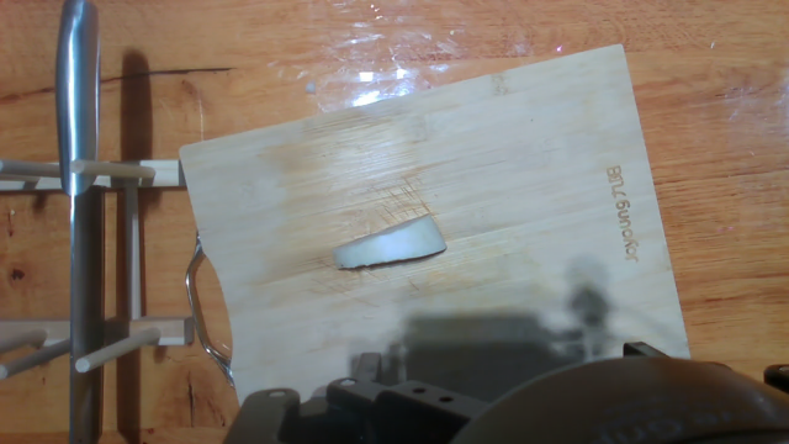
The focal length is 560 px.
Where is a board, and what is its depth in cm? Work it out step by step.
Location: (506, 152)
Edges: (225, 295), (656, 199)
Span in the image = √((656 − 225)² + (295 − 199)²) = 442 px
True span ≈ 32.2 cm
Distance = focal length × true span ÷ span in the image = 560 × 32.2 ÷ 442 = 40.8 cm
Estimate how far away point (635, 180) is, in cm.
40.7
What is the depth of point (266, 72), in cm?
42.4
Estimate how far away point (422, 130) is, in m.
0.407
